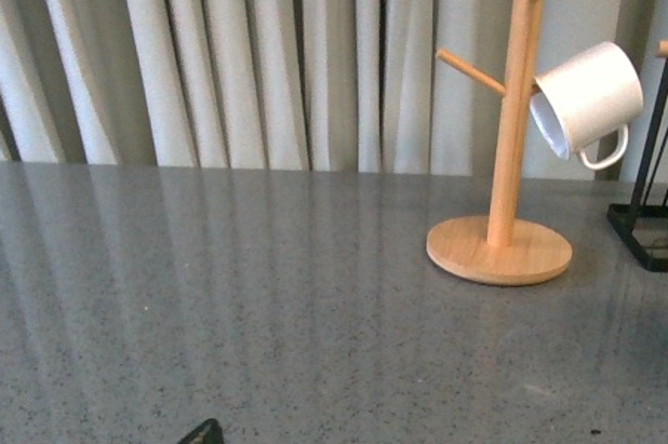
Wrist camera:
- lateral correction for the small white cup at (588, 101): Right.
